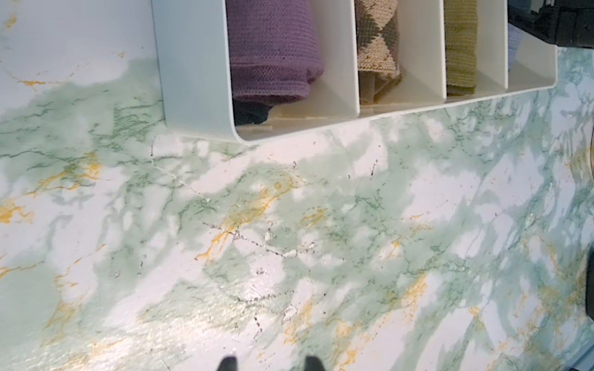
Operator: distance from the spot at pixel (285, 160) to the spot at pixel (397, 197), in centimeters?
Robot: 11.5 cm.
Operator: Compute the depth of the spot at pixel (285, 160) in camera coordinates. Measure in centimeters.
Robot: 25.6 cm.
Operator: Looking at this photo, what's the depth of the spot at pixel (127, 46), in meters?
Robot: 0.187 m.
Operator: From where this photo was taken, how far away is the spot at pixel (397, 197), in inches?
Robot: 13.0 in.
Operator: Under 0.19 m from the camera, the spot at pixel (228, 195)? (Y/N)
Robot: N.
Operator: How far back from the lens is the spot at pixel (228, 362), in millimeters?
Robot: 93 mm.
